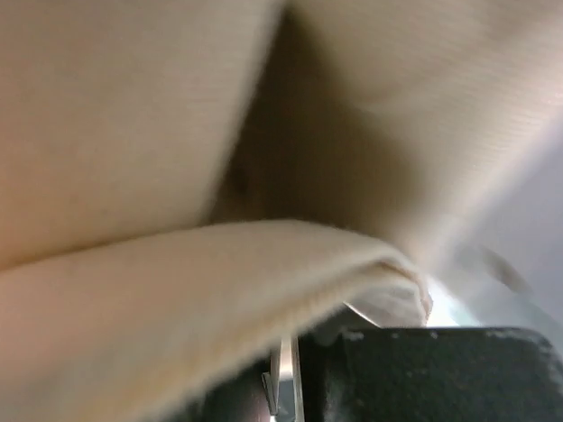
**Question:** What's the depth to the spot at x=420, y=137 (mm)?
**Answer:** 77mm.

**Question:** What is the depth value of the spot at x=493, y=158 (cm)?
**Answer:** 7.7cm.

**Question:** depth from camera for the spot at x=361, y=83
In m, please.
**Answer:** 0.073m.

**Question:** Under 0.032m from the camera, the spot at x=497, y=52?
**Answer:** No.

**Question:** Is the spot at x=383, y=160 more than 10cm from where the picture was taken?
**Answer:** No.

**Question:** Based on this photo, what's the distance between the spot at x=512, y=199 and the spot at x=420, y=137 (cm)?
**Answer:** 2.9cm.

